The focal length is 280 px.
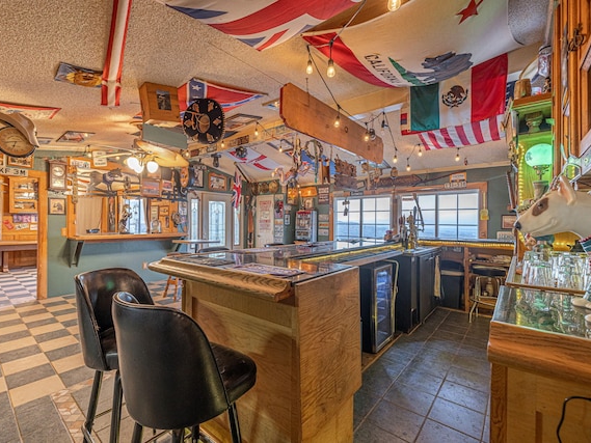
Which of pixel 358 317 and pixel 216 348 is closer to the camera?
pixel 216 348

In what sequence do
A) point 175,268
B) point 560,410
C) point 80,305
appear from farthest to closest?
1. point 175,268
2. point 80,305
3. point 560,410

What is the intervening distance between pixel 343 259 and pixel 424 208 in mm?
4874

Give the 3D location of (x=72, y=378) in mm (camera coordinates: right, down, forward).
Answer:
(-1881, 1319, 2268)

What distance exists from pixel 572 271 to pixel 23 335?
492 cm

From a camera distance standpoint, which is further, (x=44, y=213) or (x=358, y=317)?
(x=44, y=213)

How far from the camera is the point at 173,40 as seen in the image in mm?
2189

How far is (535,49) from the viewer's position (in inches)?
105

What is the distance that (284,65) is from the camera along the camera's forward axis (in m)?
2.74

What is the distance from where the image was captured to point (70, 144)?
15.6 ft

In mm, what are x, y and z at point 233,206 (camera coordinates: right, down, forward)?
(-1799, -418, 7927)

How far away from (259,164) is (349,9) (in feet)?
17.0

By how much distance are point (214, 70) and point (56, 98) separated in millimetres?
1779

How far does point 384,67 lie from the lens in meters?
2.46

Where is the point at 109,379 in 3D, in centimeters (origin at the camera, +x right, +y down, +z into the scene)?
(-159, 135, 231)

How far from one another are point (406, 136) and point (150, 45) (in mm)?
4158

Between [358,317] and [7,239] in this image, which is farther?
[7,239]

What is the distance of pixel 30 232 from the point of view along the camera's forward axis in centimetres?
692

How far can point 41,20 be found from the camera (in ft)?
5.89

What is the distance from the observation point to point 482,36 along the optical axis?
2166 mm

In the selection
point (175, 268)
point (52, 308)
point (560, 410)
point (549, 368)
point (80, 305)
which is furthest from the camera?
point (52, 308)

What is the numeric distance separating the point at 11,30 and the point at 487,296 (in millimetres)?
5778

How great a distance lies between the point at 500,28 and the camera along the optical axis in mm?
2168
